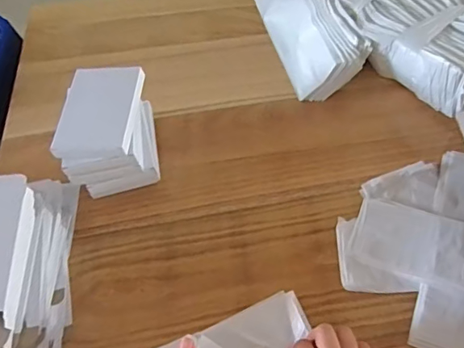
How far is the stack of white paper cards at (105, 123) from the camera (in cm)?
61.4
